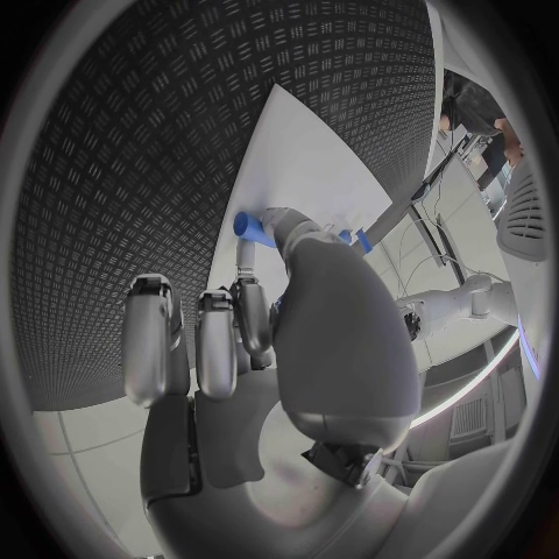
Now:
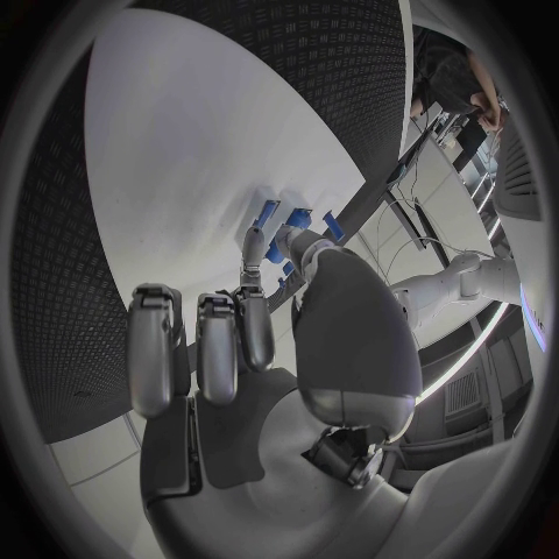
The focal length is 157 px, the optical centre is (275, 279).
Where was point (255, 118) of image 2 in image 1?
[331, 173]
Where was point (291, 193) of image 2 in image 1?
[338, 217]
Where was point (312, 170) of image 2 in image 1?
[355, 200]
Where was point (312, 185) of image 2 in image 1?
[352, 210]
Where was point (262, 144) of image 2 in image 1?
[330, 188]
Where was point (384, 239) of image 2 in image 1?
[406, 251]
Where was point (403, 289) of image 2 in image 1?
[419, 300]
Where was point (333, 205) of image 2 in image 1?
[364, 222]
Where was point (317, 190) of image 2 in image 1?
[355, 213]
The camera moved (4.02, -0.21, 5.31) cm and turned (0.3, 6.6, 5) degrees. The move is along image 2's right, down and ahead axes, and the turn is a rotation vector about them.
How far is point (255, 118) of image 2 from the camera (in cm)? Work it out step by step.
In image 1: (331, 173)
Lens distortion: too large to triangulate
Depth by eye ≈ 7.4 cm
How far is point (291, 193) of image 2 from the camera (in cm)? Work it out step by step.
In image 1: (338, 217)
Lens distortion: too large to triangulate
Depth by eye ≈ 15.6 cm
